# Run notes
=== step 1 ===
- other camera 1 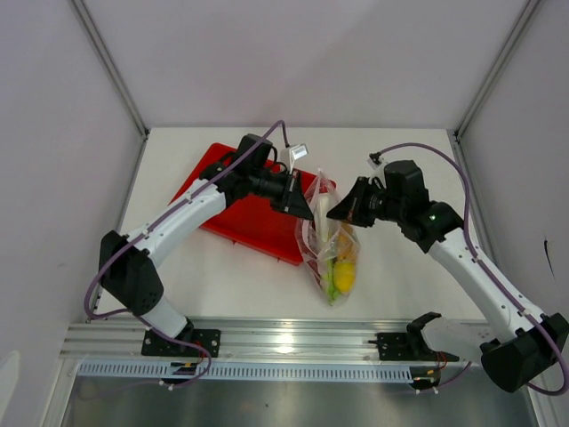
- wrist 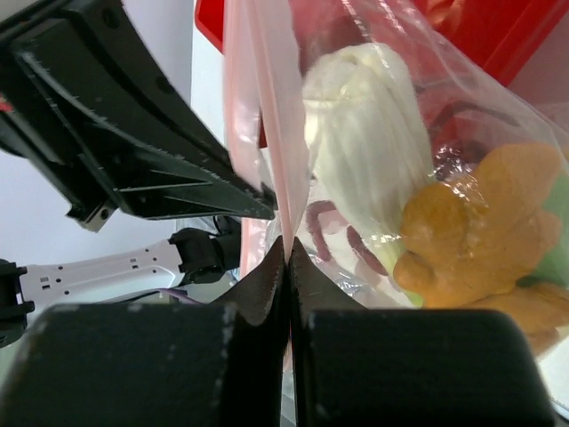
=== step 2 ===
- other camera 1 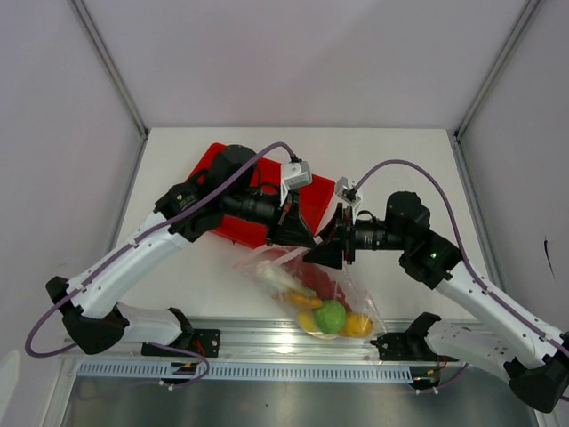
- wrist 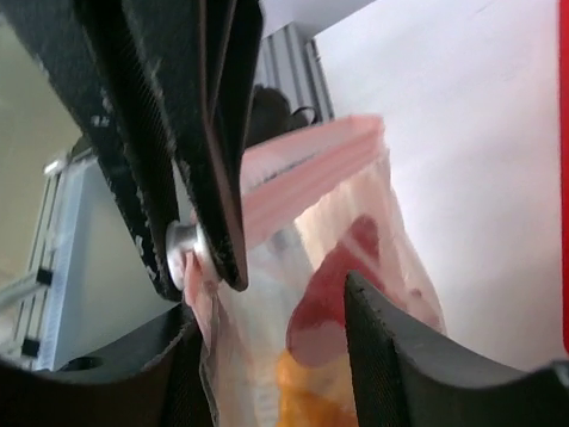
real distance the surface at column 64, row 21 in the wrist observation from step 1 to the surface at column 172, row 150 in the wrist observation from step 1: 6.4 cm
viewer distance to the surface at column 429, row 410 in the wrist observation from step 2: 6.3 cm
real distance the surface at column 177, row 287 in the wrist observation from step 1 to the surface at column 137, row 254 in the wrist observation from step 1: 8.4 cm
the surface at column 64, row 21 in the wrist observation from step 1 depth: 13.8 cm
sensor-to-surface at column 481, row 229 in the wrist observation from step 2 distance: 43.6 cm
